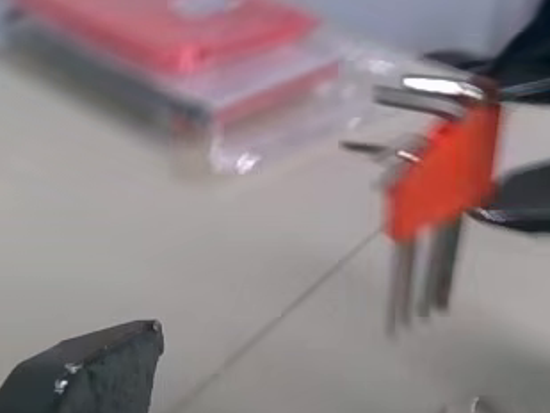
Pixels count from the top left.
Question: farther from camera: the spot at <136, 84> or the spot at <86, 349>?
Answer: the spot at <136, 84>

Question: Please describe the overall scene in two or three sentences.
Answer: A set of metal hex keys in an orange holder appears on the right, beside dark parts that seem to belong to a gripper. A red item with clear plastic around it lies on the pale surface at the upper left, and a dark, angular part is visible at the lower left. The image is somewhat blurred, and a thin dark line runs across the surface.

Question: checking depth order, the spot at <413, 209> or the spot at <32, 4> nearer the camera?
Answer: the spot at <413, 209>

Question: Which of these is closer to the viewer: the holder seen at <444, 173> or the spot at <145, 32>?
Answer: the holder seen at <444, 173>

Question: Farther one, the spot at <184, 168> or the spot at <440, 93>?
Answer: the spot at <184, 168>

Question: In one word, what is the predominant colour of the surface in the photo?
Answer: Beige

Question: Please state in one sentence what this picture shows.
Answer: The picture shows a set of metal hex keys in an orange holder near a robotic gripper, with a red item and clear plastic in the background.

